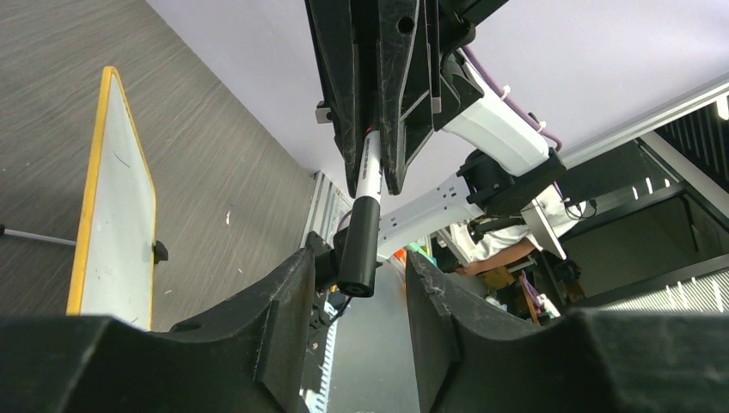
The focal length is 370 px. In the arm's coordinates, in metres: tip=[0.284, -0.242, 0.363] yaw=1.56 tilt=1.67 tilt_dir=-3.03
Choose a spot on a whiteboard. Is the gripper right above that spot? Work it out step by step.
Whiteboard: at (113, 274)
Spot straight below the gripper: below the image
Gap right in the image ≈ -0.033 m
Gap up in the image ≈ 0.073 m
Image right, in the arm's axes = (cos(yaw), sin(yaw)) = (cos(1.56), sin(1.56)) = (0.011, 1.000)
Image up, in the arm's axes = (-sin(yaw), cos(yaw)) = (-1.000, 0.011)
Move = gap right × image right + gap up × image up = -0.033 × (0.011, 1.000) + 0.073 × (-1.000, 0.011) = (-0.073, -0.032) m
Target = tip + move = (0.284, -0.242) + (-0.073, -0.032) = (0.211, -0.274) m
Length of the move = √((-0.073)² + (-0.032)²) = 0.080 m
Lined up (within 0.02 m)? 0.080 ≥ 0.02, so no
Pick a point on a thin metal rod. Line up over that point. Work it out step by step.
Thin metal rod: at (49, 238)
Spot straight below the gripper: below the image
Gap right in the image ≈ -0.076 m
Gap up in the image ≈ 0.159 m
Image right, in the arm's axes = (cos(yaw), sin(yaw)) = (cos(1.56), sin(1.56)) = (0.011, 1.000)
Image up, in the arm's axes = (-sin(yaw), cos(yaw)) = (-1.000, 0.011)
Move = gap right × image right + gap up × image up = -0.076 × (0.011, 1.000) + 0.159 × (-1.000, 0.011) = (-0.160, -0.074) m
Target = tip + move = (0.284, -0.242) + (-0.160, -0.074) = (0.124, -0.316) m
Length of the move = √((-0.160)² + (-0.074)²) = 0.176 m
Lined up to begin with (within 0.02 m)? 0.176 ≥ 0.02, so no
